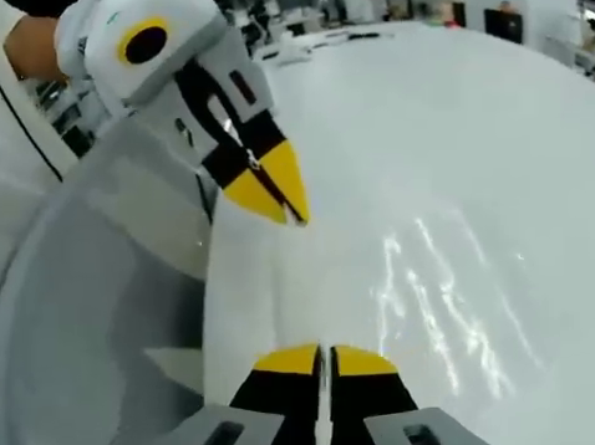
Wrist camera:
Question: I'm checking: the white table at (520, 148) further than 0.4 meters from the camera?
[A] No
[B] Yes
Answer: A

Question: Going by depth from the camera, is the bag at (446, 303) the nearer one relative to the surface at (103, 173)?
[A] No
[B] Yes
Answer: B

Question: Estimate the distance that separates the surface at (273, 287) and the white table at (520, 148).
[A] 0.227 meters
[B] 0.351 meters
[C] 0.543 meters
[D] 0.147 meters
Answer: B

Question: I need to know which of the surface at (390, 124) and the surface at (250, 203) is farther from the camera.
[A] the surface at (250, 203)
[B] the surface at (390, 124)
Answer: B

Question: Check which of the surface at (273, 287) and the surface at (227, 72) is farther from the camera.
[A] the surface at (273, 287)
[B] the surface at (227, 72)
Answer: A

